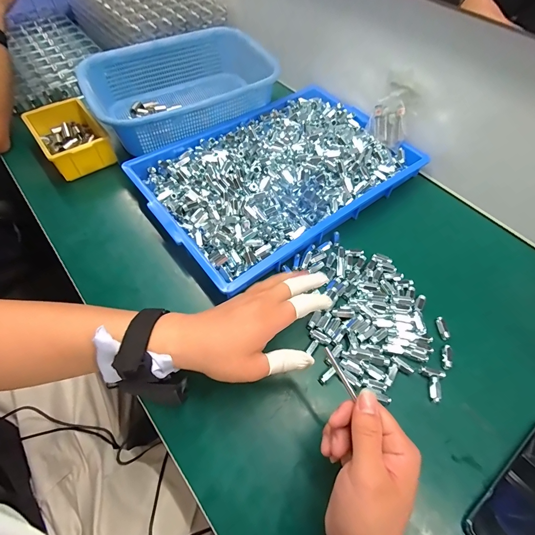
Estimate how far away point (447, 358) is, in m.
0.365
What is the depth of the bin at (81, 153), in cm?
53.0
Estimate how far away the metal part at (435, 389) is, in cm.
34.9
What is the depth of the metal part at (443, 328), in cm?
38.8
